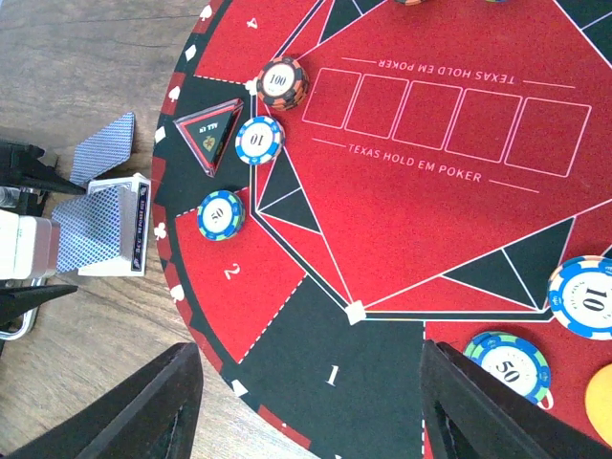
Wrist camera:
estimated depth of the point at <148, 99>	37.1 centimetres
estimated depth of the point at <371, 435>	23.9 centimetres
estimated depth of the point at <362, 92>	27.9 centimetres
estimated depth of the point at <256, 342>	28.1 centimetres
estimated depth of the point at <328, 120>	28.7 centimetres
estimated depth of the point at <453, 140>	24.8 centimetres
